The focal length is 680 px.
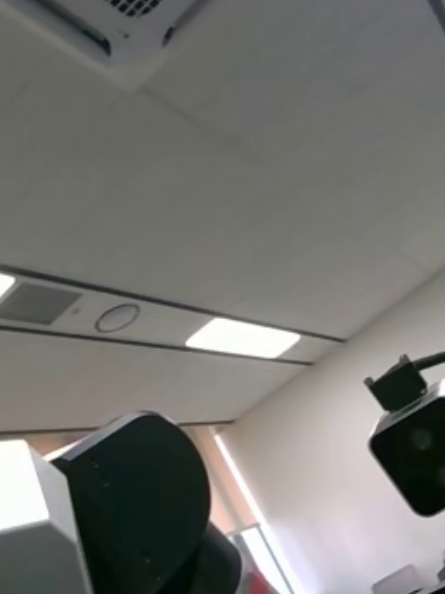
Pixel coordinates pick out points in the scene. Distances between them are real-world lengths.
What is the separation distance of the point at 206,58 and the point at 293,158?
885mm

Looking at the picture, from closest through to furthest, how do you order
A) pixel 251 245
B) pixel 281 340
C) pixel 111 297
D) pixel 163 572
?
pixel 163 572
pixel 111 297
pixel 251 245
pixel 281 340

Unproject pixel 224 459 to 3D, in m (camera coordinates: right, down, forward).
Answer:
(0.018, 1.481, 6.126)

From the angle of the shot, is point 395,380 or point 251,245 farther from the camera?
point 251,245

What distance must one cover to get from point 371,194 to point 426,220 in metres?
0.843

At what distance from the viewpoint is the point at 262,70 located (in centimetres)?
248.0

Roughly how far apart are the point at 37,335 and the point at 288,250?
1.423 meters

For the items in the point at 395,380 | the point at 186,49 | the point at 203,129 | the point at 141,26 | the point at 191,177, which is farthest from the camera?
the point at 191,177

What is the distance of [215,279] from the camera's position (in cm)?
365.1

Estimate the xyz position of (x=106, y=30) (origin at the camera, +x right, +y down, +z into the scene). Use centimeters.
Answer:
(-30.5, -71.0, 191.0)

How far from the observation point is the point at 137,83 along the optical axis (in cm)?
211.9

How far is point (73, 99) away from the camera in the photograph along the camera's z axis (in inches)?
83.74

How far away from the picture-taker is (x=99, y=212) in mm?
2643

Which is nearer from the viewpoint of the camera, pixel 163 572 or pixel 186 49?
pixel 163 572

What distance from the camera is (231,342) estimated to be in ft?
14.640

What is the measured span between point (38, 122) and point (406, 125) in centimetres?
189.7

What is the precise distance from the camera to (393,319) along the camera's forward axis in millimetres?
5531

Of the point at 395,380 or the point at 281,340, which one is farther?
the point at 281,340

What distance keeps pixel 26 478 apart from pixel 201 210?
278.0 centimetres

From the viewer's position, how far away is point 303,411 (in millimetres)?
5848

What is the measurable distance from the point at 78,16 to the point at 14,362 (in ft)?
6.185

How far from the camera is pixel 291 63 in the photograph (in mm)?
2522

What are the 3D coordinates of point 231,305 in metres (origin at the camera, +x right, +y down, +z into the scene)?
(0.056, 0.054, 4.001)
